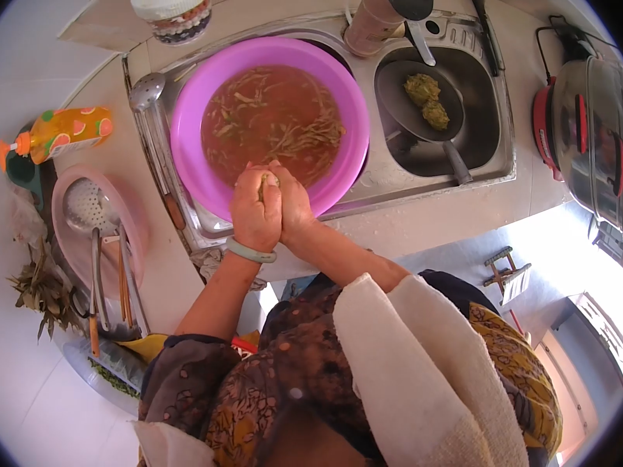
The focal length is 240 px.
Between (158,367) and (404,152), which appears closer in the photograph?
(158,367)

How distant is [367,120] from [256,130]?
0.209 meters

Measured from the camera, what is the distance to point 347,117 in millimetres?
379

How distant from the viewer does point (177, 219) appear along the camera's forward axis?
0.418 meters

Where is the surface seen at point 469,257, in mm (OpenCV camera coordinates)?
(965, 149, 1219)

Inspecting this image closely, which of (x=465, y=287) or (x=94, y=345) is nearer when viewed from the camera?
(x=465, y=287)

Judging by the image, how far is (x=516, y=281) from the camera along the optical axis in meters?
0.974

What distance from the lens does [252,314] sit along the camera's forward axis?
68.7 cm

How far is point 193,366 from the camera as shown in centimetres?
21.4

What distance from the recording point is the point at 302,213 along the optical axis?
0.324 metres

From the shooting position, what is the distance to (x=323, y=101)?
400mm

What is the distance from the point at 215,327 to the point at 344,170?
1.046 ft

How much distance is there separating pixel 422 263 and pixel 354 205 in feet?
3.309

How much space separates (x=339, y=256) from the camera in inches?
12.54

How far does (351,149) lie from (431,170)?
235mm

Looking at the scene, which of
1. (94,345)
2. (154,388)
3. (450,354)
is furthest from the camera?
(94,345)

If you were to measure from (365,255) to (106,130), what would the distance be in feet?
1.700

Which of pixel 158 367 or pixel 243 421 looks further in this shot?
pixel 158 367

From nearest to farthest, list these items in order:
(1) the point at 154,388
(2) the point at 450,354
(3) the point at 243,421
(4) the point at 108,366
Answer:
(2) the point at 450,354 < (3) the point at 243,421 < (1) the point at 154,388 < (4) the point at 108,366

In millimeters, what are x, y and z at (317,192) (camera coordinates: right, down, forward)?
(11, -76, 435)

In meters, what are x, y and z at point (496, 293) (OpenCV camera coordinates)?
(1.331, 0.436, 1.294)

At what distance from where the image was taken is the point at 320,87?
385 mm

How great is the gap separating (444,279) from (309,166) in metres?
0.316
